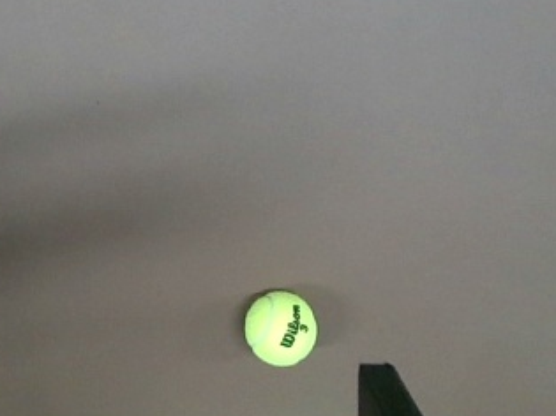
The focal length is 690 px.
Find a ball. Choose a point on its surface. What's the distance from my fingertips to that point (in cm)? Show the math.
Where the fingertips would meet: at (158, 376), depth ~ 16.4 cm
Ball: at (279, 328), depth ~ 62.6 cm
Forward = object depth - fingertip depth = 62.6 - 16.4 = 46.2 cm
Right of the fingertips ~ 8.1 cm
Down from the fingertips ~ 12.5 cm
Straight-line distance = sqrt(forward**2 + right**2 + down**2) = sqrt(46.2**2 + 8.1**2 + 12.5**2) = 48.5 cm
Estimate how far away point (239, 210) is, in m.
0.661
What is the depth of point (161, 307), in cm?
68.6
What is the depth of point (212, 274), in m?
0.677
